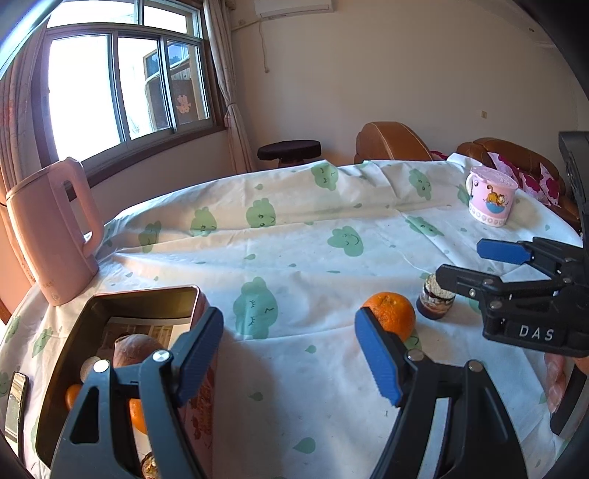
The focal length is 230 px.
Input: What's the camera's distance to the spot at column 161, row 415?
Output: roughly 4.4 centimetres
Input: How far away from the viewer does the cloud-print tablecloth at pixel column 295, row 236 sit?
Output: roughly 30.2 centimetres
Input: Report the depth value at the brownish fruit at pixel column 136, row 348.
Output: roughly 11.6 centimetres
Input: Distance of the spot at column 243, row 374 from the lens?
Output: roughly 15.1 centimetres
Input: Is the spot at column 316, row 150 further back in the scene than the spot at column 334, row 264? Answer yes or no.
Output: yes
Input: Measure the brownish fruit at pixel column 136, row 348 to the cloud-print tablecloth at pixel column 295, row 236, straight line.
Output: roughly 23.3 centimetres
